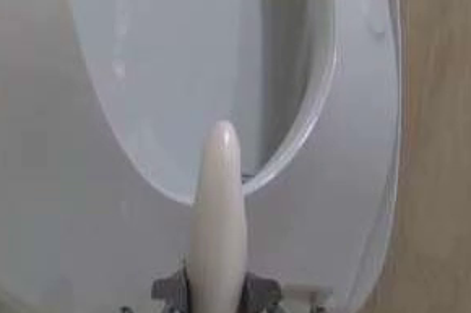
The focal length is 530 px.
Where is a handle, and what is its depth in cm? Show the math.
Position in the image: (218, 197)
Opposite edges: (190, 237), (247, 237)
Size in the image = 247 - 190 = 57 px
True size ≈ 2.1 cm
Distance from the camera = focal length * true size / size in the image = 530 * 2.1 / 57 = 19.5 cm
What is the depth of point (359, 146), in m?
0.368
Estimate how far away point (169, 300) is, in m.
0.177
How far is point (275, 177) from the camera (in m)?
0.332
